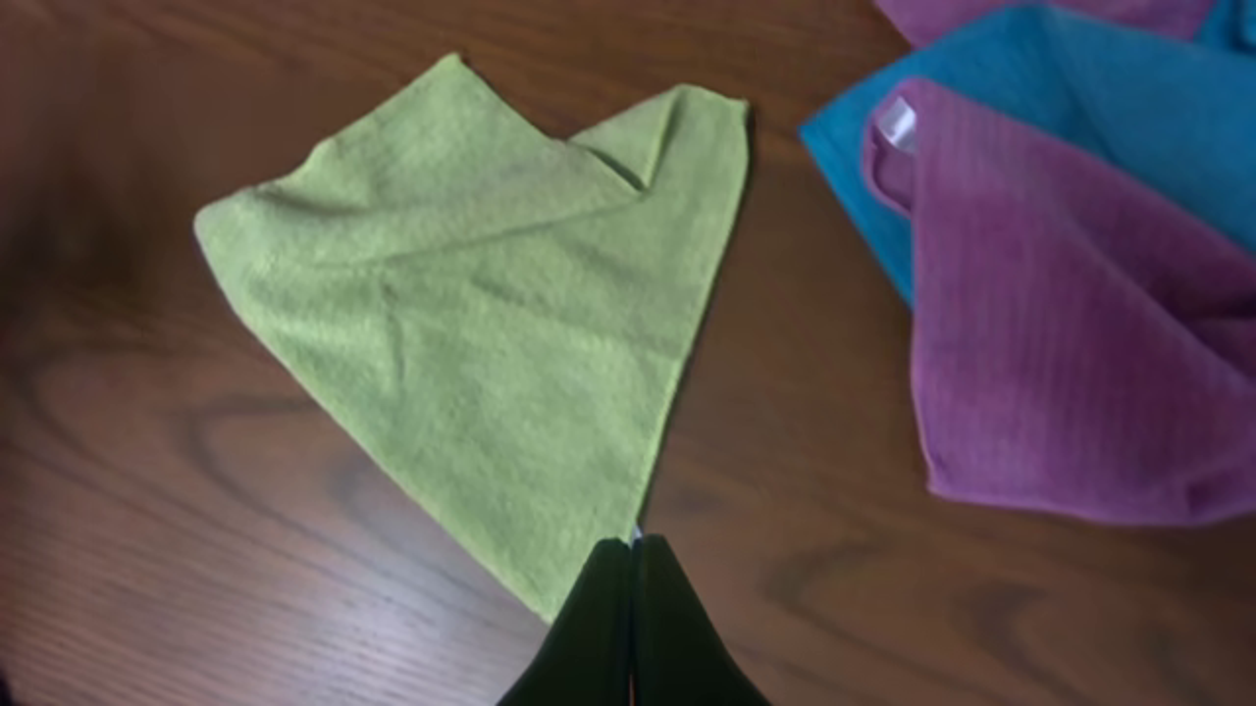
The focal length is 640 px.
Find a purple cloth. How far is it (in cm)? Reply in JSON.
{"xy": [1084, 336], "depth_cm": 28.8}
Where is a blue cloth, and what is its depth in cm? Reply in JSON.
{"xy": [1145, 97], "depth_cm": 30.2}
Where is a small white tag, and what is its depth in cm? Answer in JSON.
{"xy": [895, 124], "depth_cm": 32.4}
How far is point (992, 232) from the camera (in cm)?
29.8
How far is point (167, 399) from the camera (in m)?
0.355
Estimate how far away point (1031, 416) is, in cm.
30.1
